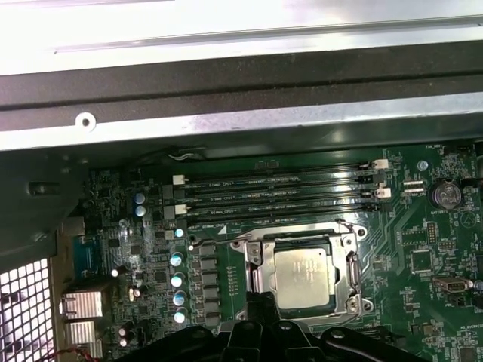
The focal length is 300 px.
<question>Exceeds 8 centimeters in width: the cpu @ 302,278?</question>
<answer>no</answer>
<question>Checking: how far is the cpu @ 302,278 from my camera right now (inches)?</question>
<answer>8.4 inches</answer>
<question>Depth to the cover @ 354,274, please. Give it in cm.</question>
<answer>21.7 centimeters</answer>
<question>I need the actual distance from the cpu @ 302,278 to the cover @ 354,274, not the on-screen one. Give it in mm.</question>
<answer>39 millimeters</answer>
